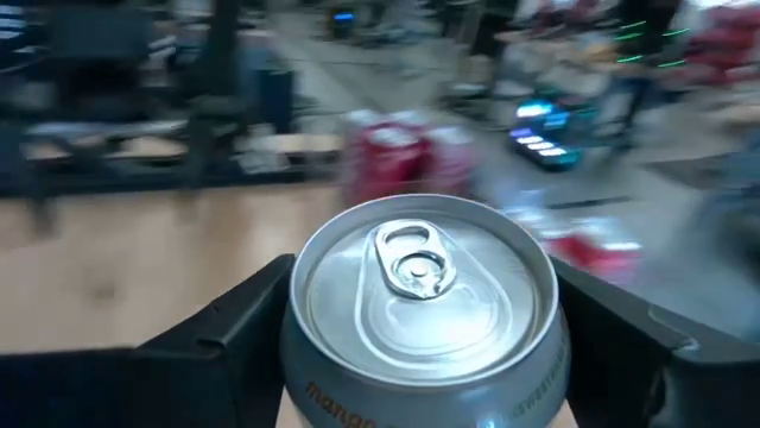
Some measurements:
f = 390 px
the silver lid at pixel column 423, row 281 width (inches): 2.2
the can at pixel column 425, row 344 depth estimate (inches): 2.9
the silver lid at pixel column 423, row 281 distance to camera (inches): 3.3
